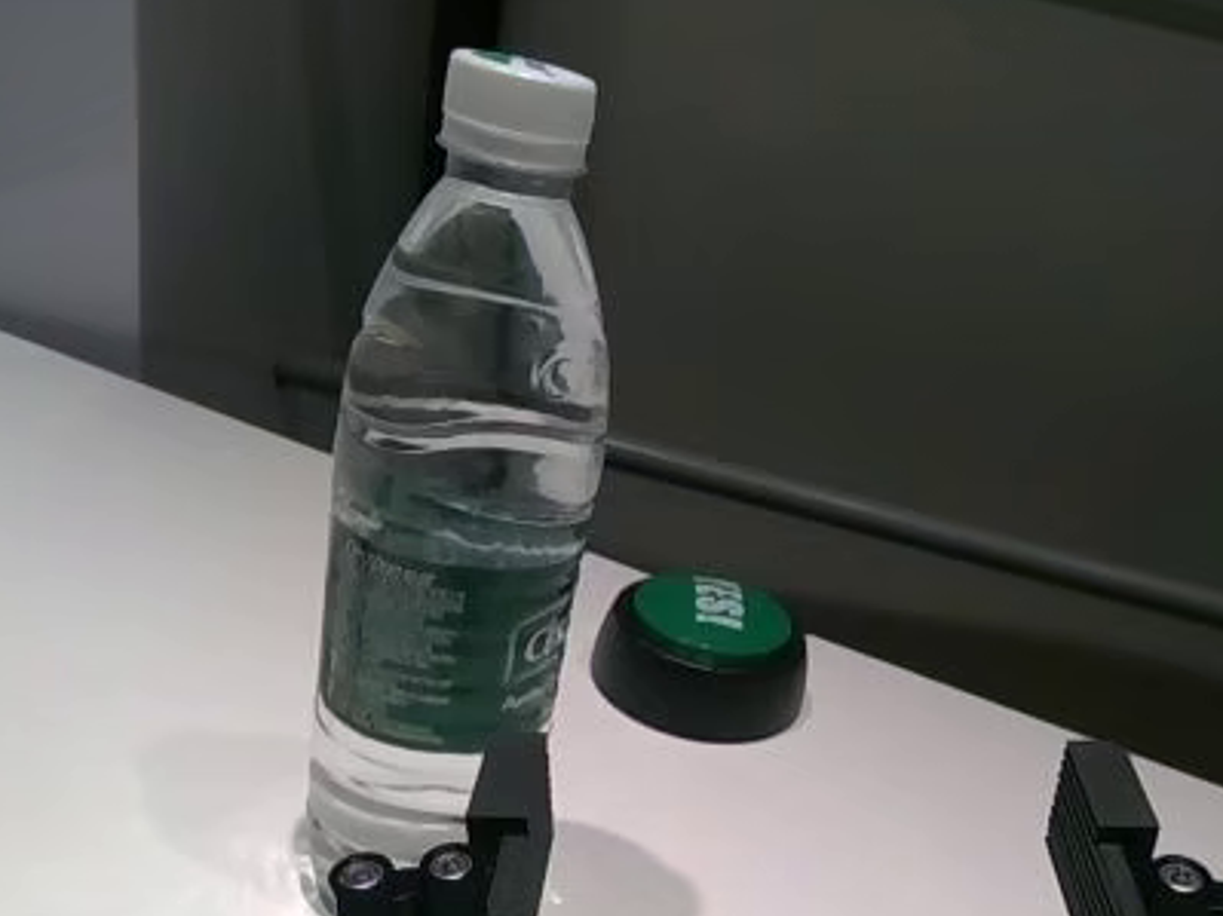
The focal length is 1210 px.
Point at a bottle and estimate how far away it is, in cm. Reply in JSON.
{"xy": [476, 381], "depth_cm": 26.3}
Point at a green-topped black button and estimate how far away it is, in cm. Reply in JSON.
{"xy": [700, 654], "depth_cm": 44.9}
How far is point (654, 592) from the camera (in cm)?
47.6
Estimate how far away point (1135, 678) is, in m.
1.032
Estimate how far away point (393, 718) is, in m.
0.297
